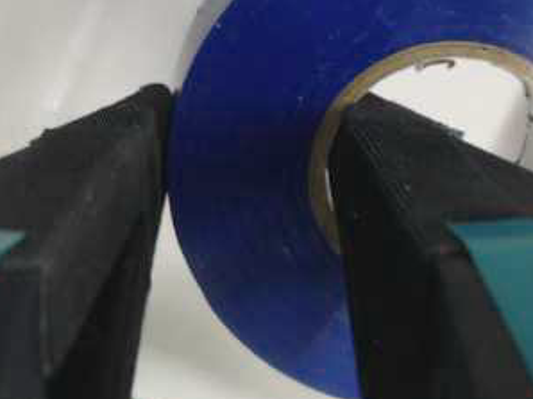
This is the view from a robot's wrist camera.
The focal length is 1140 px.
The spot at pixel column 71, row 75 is 0.0 centimeters above the table.
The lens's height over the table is 21.9 centimeters.
